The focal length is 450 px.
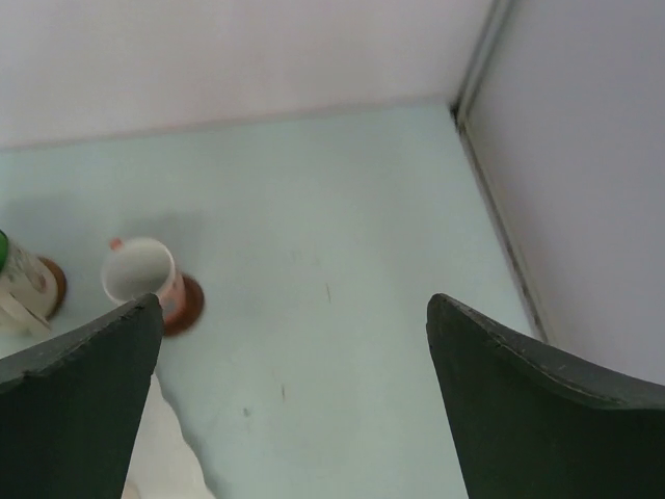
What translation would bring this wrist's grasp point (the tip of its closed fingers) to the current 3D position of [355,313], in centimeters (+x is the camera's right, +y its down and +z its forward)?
(4.3, 6.5, 43.6)

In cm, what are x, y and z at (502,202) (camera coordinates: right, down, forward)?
(25.7, -7.2, 70.5)

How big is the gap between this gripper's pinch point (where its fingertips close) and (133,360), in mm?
53

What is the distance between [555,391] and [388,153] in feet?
2.163

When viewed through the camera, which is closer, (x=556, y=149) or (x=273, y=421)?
(x=273, y=421)

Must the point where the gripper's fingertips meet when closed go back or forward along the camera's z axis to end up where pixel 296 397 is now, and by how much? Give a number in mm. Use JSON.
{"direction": "forward", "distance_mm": 382}

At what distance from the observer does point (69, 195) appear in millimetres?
650

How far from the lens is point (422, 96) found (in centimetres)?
75.2

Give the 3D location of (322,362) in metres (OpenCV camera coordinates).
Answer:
(-0.013, 0.139, 0.553)

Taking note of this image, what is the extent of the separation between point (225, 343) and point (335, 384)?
0.145 meters

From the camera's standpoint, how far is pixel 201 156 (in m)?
0.694

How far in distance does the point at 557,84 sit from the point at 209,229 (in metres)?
0.482

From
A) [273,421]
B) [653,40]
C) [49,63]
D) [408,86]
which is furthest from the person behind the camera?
[408,86]

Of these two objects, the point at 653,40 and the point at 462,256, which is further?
the point at 462,256

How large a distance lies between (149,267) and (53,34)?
32.7cm

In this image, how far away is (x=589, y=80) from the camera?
0.501 metres

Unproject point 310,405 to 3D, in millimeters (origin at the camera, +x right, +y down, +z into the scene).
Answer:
(-27, 185, 528)

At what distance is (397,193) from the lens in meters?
0.677

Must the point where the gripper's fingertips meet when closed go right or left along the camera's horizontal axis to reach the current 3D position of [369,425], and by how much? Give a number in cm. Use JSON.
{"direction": "right", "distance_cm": 5.5}

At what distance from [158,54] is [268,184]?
0.769 ft

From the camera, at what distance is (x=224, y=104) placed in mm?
689

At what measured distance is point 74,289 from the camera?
1.901 feet

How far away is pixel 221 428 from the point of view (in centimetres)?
51.0

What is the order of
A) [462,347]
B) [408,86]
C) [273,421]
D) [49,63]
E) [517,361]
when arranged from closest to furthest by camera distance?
1. [517,361]
2. [462,347]
3. [273,421]
4. [49,63]
5. [408,86]

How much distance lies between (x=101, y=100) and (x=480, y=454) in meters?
0.705

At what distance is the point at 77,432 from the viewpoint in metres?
0.088

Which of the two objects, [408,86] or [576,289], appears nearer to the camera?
[576,289]
